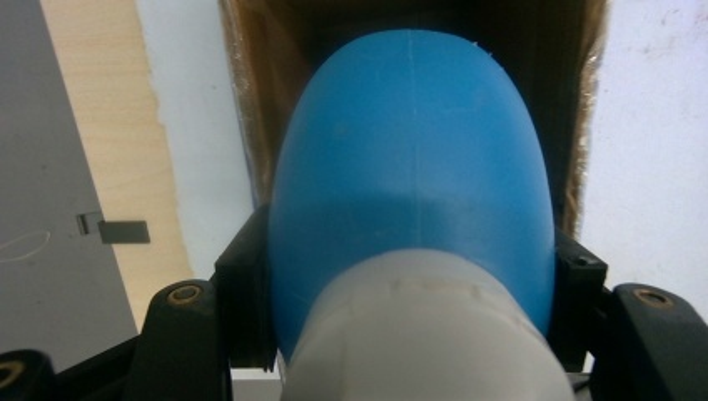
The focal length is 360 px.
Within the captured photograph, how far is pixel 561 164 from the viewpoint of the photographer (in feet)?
0.355

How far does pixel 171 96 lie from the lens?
0.278 meters

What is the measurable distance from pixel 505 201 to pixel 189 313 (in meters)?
0.063

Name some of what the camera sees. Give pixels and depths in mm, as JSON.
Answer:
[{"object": "blue bottle", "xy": [413, 159], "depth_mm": 71}]

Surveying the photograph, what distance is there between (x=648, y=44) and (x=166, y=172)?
36.8 centimetres

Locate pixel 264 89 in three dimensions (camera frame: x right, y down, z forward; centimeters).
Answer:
(-2.9, -3.5, 11.5)

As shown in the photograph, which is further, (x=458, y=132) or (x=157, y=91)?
(x=157, y=91)

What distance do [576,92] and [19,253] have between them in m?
1.496

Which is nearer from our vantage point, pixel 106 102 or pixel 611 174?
pixel 611 174

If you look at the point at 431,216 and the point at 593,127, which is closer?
the point at 431,216

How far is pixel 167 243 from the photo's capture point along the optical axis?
1.062ft

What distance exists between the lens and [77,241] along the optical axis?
108.3 cm

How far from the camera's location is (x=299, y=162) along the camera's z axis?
77 mm

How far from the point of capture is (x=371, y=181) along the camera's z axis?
0.070m

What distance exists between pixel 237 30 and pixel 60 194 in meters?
1.251

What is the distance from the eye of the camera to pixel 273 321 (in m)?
0.080

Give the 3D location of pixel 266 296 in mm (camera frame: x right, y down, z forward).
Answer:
(-19, 20, 78)

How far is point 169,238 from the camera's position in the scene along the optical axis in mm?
322
